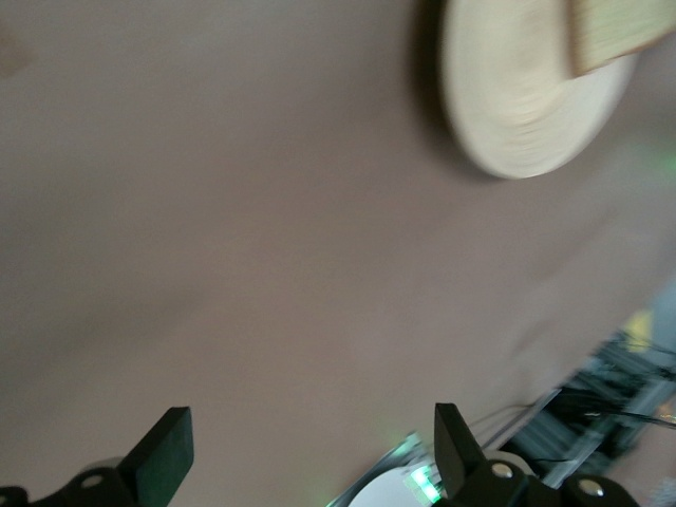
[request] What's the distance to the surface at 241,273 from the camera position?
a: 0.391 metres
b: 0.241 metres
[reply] a: 0.391 metres
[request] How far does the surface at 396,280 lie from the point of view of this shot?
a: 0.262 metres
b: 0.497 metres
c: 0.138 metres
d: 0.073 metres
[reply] b: 0.497 metres
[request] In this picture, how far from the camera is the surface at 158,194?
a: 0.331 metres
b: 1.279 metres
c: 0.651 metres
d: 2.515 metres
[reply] a: 0.331 metres
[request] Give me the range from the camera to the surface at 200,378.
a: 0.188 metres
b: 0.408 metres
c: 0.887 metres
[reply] b: 0.408 metres
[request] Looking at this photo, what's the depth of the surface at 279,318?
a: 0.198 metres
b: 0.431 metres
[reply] b: 0.431 metres
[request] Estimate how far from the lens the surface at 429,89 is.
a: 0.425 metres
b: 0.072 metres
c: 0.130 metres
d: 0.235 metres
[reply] a: 0.425 metres
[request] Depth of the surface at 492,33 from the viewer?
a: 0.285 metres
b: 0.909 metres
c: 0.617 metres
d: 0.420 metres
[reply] d: 0.420 metres
